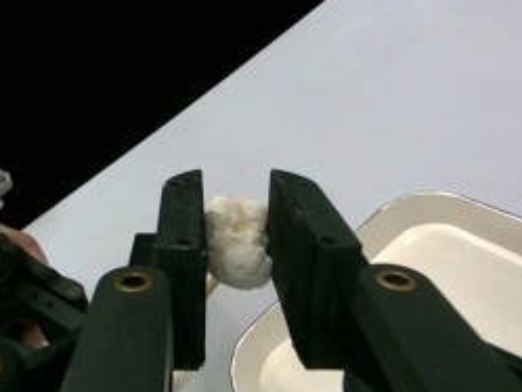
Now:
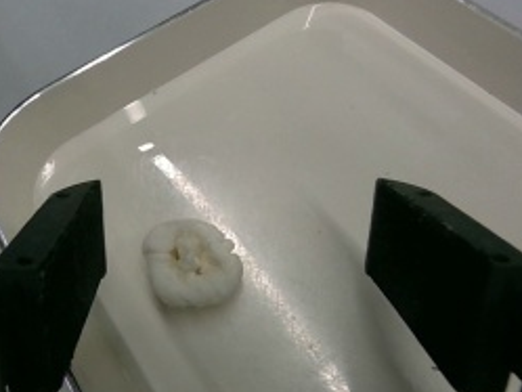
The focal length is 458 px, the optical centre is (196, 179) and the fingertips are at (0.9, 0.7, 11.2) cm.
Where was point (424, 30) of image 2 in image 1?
[492, 233]
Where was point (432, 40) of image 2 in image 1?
[500, 240]
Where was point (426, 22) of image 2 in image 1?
[490, 228]
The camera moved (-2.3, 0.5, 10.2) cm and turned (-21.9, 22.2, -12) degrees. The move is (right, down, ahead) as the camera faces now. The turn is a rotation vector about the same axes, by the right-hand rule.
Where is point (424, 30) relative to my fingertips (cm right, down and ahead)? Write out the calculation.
In image 1: (492, 233)
Lens distortion: small
Without the rotation = (492, 233) rotated by (21.9, -22.2, 12) degrees = (286, 95)
Shift in x = 286 − 424 = -138 px
Pixels from centre = 286 − 196 = 90 px
Depth = (focal length × move right − pixels from centre × move ahead) / shift = (458 × (-2.3) − 90 × 10.2) / (-138) = (-1053.4 − 918) / (-138) = -1971.4 / (-138) = 14.3 cm
Right of the camera = (x − centre x) × depth / focal length = (424 − 196) × 14.3 / 458 = 7.1 cm
Down from the camera = (y − centre y) × depth / focal length = (30 − 179) × 14.3 / 458 = -4.7 cm
From the fingertips = (right, down, depth) − fingertips = (7.1, -4.7, 14.3) − (0.9, 0.7, 11.2) = (6.2, -5.4, 3.1) cm
Would the fingertips close on that exact spot? no
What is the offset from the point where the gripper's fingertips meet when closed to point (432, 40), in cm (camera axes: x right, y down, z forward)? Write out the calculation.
In image 1: (500, 240)
Lens distortion: small
Without the rotation = (500, 240) rotated by (21.9, -22.2, 12) degrees = (289, 102)
Shift in x = 289 − 432 = -143 px
Pixels from centre = 289 − 196 = 93 px
Depth = (focal length × move right − pixels from centre × move ahead) / shift = (458 × (-2.3) − 93 × 10.2) / (-143) = (-1053.4 − 948.6) / (-143) = -2002 / (-143) = 14.0 cm
Right of the camera = (x − centre x) × depth / focal length = (432 − 196) × 14.0 / 458 = 7.2 cm
Down from the camera = (y − centre y) × depth / focal length = (40 − 179) × 14.0 / 458 = -4.2 cm
From the fingertips = (right, down, depth) − fingertips = (7.2, -4.2, 14.0) − (0.9, 0.7, 11.2) = (6.3, -4.9, 2.8) cm
Would the fingertips close on that exact spot? no
